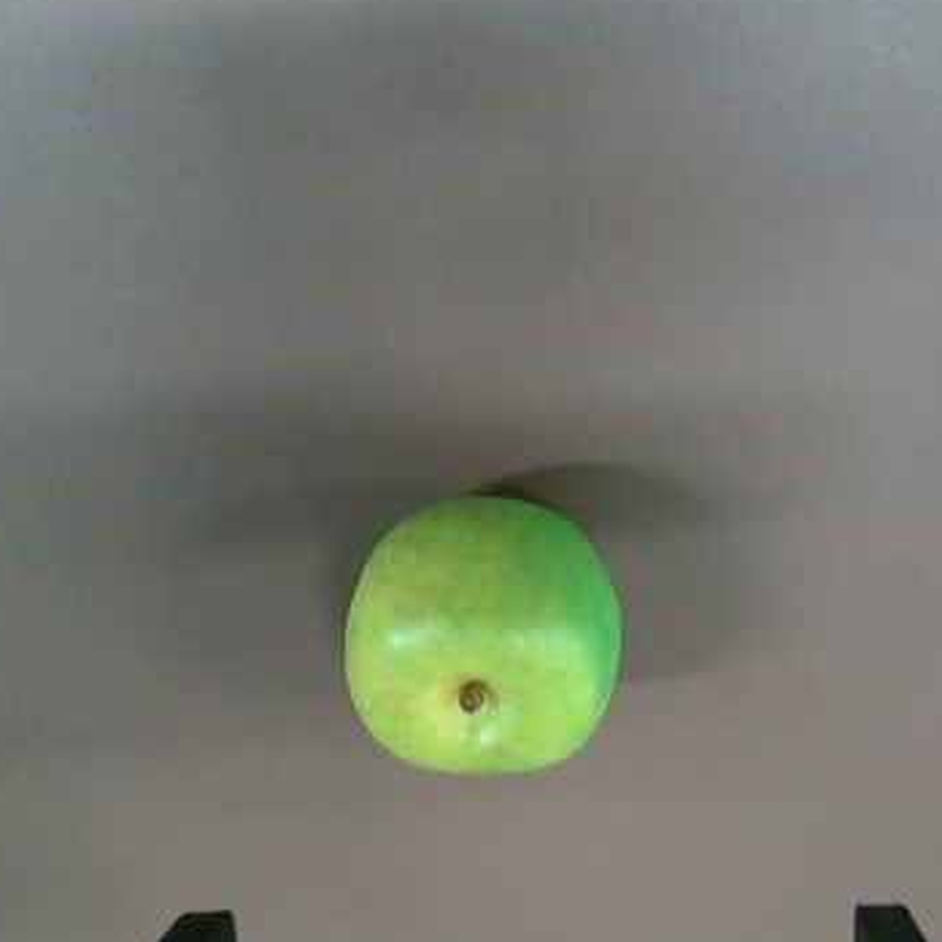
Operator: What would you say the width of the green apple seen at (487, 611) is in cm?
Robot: 7.7
